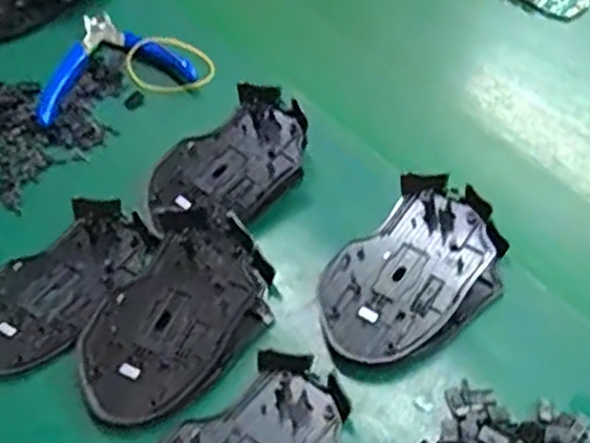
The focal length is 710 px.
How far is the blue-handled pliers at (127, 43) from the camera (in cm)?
52.8
